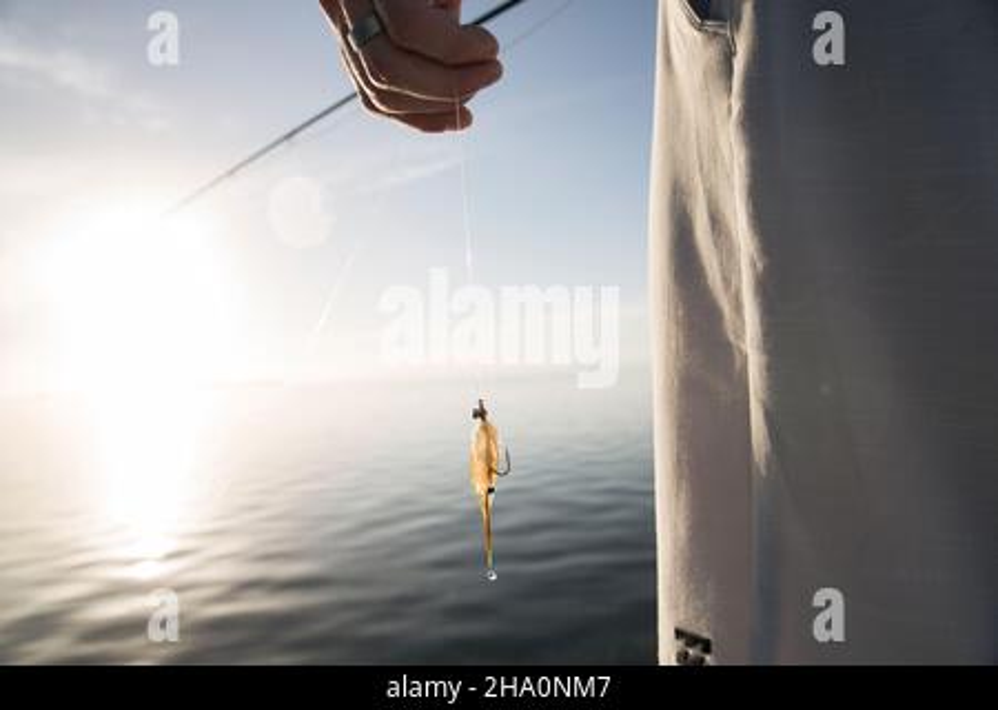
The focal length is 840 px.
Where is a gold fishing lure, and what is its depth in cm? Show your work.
Pixel: (486, 473)
Endpoints: (484, 402), (491, 580)
Apparent size = √((491 − 484)² + (580 − 402)²) = 178 px
True size ≈ 7.8 cm
Distance = focal length × true size ÷ apparent size = 840 × 7.8 ÷ 178 = 36.8 cm
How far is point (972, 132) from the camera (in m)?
0.167
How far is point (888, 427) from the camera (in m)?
0.174
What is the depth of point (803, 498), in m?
0.179
